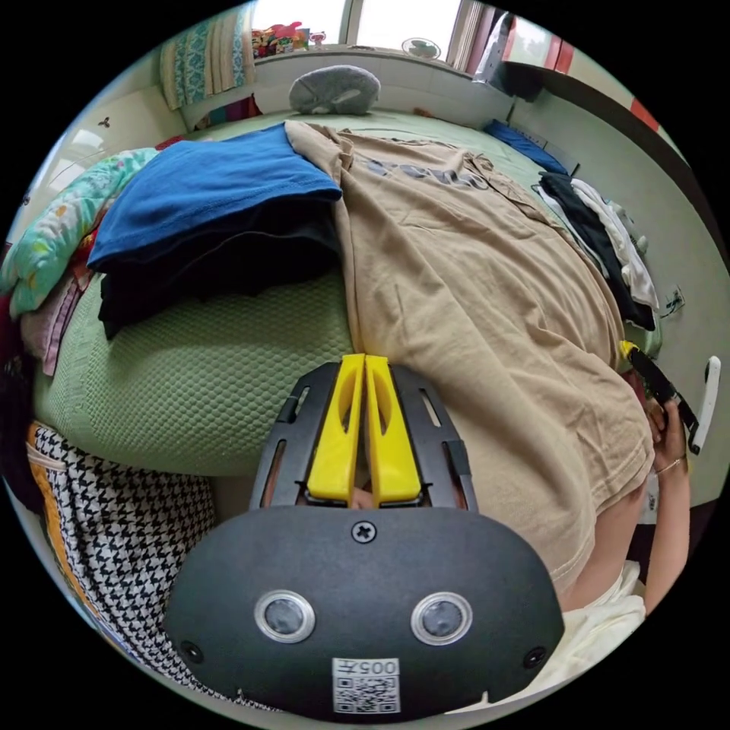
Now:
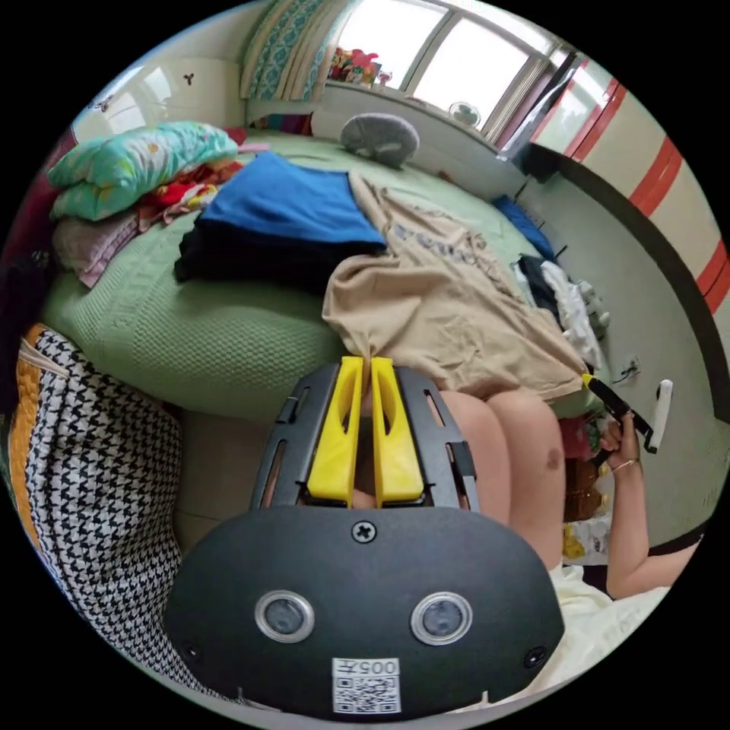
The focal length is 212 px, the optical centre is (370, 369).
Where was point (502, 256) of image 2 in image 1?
[517, 178]
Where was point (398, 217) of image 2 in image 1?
[369, 153]
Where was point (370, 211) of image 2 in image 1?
[311, 150]
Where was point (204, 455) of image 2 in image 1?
[233, 482]
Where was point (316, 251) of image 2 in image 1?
[228, 232]
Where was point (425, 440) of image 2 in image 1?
moved
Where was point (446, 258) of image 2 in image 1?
[451, 186]
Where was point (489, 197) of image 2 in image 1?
[478, 124]
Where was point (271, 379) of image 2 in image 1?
[224, 442]
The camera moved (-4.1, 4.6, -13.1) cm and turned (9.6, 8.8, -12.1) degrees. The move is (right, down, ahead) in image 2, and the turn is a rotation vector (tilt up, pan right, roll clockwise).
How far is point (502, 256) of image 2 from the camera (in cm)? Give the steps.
In image 1: (517, 178)
Lens distortion: too large to triangulate
Estimated depth ≈ 63.7 cm
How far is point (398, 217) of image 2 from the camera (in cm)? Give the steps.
In image 1: (369, 153)
Lens distortion: too large to triangulate
Estimated depth ≈ 47.6 cm
